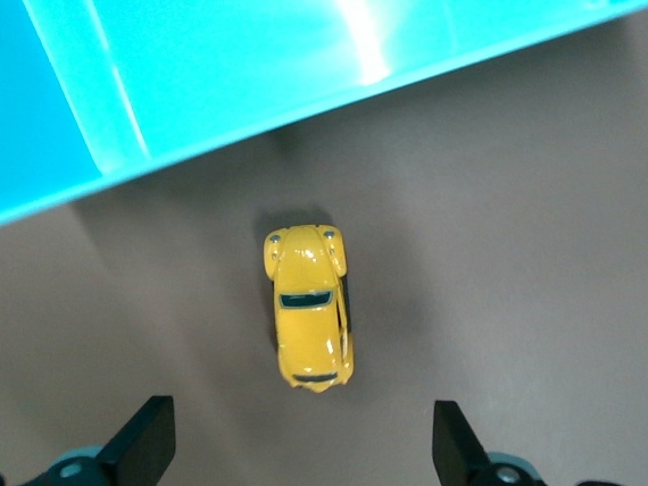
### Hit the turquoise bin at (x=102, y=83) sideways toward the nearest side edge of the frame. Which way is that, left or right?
left

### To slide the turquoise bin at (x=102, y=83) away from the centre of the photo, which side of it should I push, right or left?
right

